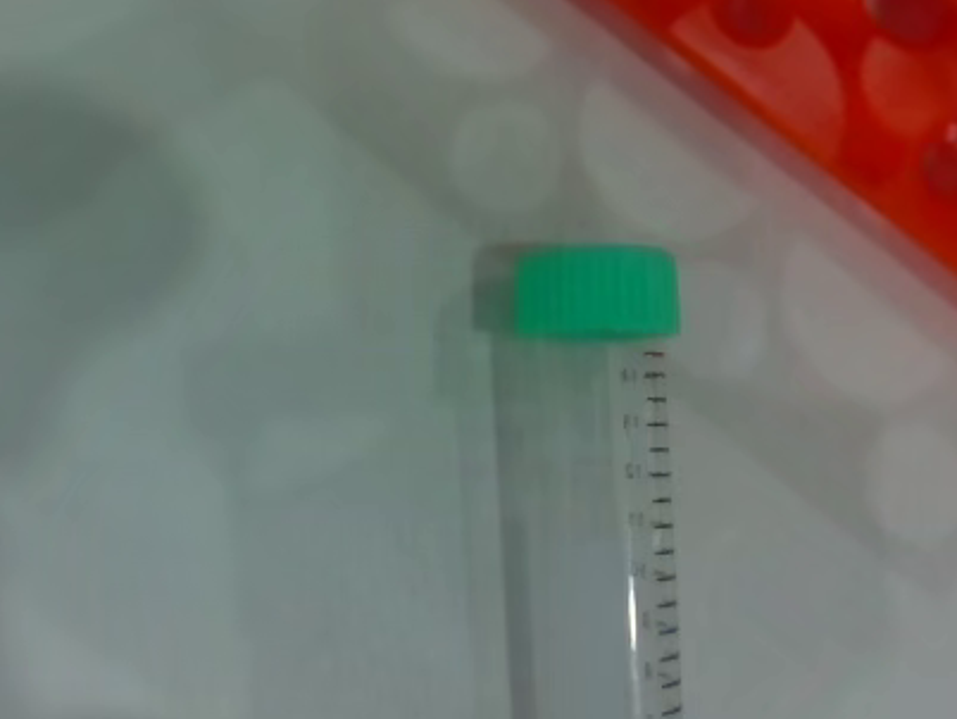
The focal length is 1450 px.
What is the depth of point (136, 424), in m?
0.184
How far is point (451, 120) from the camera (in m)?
0.201
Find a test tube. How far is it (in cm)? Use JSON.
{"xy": [579, 365], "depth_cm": 19.8}
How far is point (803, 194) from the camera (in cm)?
21.0
